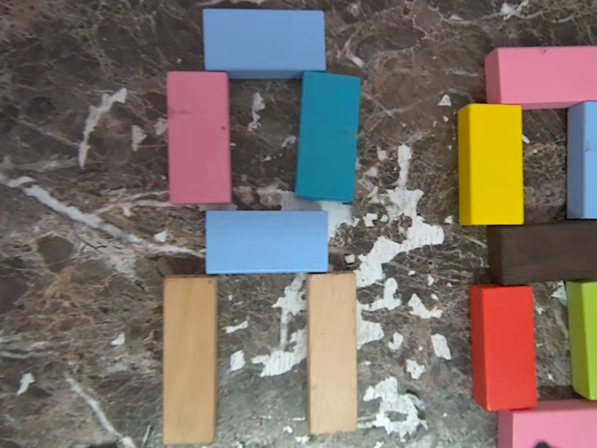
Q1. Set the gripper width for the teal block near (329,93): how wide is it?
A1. about 0.030 m

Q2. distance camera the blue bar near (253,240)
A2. about 0.221 m

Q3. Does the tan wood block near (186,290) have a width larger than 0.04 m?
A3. nope

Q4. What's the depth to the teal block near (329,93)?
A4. about 0.228 m

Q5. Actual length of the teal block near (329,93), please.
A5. about 0.060 m

